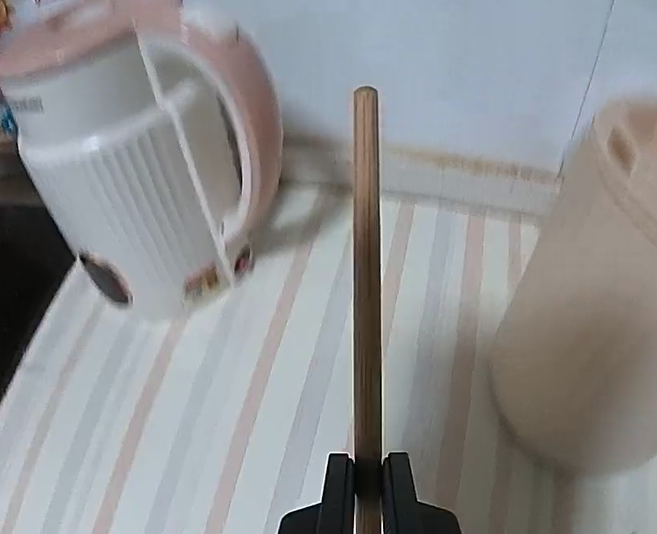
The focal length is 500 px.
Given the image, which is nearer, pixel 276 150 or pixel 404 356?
pixel 276 150

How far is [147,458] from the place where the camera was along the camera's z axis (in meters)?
0.31

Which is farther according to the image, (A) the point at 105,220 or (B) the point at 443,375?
(B) the point at 443,375

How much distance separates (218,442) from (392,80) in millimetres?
306

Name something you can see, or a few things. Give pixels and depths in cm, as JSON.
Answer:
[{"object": "wooden chopstick", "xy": [366, 275], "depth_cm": 12.9}, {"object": "beige ribbed utensil holder", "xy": [650, 291], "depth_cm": 16.5}]

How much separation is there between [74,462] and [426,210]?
36.6 centimetres

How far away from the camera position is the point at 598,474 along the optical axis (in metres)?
0.28

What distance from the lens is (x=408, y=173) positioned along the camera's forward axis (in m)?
0.44

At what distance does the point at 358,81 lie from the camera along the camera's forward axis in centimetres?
38.7

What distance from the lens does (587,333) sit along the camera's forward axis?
0.21 metres

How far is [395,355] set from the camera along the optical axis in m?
0.35

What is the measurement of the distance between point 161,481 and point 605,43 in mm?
446

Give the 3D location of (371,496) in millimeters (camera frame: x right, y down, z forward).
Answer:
(10, 56, 112)

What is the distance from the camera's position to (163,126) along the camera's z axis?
0.28 metres

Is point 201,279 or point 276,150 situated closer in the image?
point 276,150

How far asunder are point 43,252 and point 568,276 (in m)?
0.47

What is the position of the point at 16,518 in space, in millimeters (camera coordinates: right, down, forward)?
(-244, 178, 284)

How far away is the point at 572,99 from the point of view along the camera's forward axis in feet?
1.12
